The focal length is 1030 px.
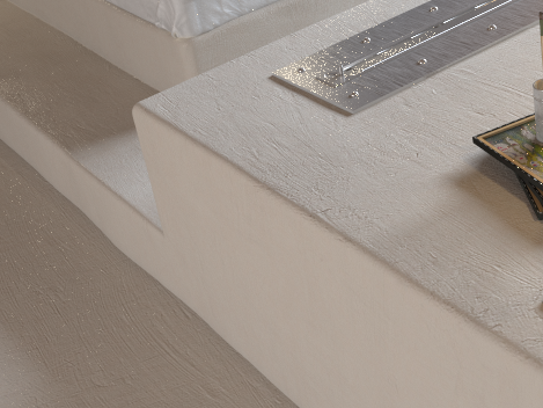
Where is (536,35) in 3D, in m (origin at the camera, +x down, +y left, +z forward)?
(-0.37, -0.58, 2.24)

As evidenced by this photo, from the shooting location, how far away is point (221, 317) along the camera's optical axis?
2.42 m

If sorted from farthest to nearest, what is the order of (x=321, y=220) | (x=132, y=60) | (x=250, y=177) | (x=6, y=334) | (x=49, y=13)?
(x=49, y=13) > (x=132, y=60) > (x=6, y=334) > (x=250, y=177) > (x=321, y=220)

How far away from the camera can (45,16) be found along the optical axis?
396cm

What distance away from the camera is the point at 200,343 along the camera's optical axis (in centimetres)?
248

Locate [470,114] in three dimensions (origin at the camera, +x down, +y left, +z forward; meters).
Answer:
(-0.18, -0.39, 2.00)

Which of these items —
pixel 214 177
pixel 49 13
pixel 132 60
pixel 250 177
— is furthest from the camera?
pixel 49 13

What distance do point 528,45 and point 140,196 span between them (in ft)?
3.53

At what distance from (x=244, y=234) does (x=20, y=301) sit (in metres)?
0.95

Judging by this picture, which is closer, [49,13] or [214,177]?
[214,177]

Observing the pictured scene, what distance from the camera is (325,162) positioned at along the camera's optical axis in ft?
6.35

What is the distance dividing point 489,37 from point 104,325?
3.87ft

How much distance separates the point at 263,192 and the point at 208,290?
1.86 feet

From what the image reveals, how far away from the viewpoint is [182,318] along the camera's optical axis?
2579 mm

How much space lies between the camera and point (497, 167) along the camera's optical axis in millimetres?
1824

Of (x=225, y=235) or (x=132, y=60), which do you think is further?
(x=132, y=60)

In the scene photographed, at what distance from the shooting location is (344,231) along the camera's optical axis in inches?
68.5

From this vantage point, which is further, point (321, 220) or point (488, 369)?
point (321, 220)

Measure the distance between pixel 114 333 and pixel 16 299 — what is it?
360 mm

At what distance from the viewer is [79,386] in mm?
2430

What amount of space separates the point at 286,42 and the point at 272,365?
764 mm

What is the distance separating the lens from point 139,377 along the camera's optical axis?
2.42m

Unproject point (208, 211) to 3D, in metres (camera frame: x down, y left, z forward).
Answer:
(0.02, 0.13, 2.19)
